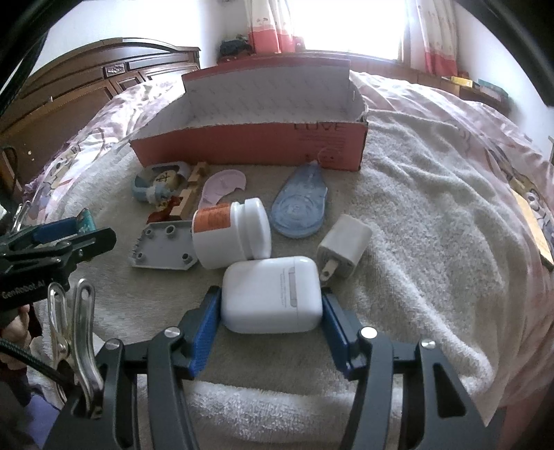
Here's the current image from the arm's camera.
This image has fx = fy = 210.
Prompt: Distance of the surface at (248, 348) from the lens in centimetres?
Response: About 11.1 cm.

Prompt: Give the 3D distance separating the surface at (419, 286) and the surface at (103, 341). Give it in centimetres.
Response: About 22.7 cm.

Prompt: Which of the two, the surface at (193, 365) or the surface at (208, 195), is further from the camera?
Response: The surface at (208, 195).

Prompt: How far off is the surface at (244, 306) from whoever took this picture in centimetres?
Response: About 10.1 cm.

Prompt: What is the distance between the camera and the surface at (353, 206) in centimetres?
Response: About 16.3 cm.

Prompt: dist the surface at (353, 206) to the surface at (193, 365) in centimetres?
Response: About 15.7 cm.

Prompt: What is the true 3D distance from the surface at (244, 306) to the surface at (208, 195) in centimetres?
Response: About 12.0 cm.

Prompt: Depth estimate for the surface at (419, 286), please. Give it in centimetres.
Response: About 11.6 cm.

